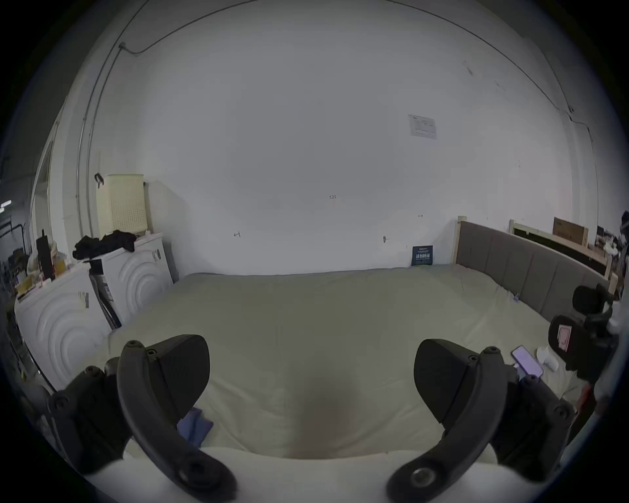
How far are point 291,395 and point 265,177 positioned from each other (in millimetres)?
1109

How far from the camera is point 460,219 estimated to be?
42.09 inches

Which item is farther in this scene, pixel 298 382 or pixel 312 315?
pixel 312 315

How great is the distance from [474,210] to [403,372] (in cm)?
141.4

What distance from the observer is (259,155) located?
1.028 metres

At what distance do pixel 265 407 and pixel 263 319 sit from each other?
1.267 ft

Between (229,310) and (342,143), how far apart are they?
1.115 meters

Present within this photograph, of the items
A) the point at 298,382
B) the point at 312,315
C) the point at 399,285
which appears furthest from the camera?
the point at 399,285

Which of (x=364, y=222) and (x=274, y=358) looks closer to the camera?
(x=274, y=358)

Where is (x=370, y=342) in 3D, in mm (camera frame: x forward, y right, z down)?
(552, 184, 299)

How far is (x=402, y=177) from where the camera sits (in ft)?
3.487

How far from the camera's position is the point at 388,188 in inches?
42.76

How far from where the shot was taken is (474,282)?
776mm

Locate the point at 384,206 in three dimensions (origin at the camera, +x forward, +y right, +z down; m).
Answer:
(1.121, 0.449, -0.296)

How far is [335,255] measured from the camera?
121.1cm

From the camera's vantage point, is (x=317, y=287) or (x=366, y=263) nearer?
(x=317, y=287)

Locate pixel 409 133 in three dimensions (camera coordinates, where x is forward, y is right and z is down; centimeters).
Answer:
(97.2, 63.2, -79.3)

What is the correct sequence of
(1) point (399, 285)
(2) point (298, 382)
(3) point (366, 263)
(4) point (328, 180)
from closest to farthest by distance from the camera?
1. (2) point (298, 382)
2. (1) point (399, 285)
3. (4) point (328, 180)
4. (3) point (366, 263)

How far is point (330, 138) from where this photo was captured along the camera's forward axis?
100.1 cm

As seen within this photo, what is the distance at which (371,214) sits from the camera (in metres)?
1.136

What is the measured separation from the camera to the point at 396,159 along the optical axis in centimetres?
102.9

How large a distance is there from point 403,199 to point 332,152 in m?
0.553

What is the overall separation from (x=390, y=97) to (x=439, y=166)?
0.585 meters
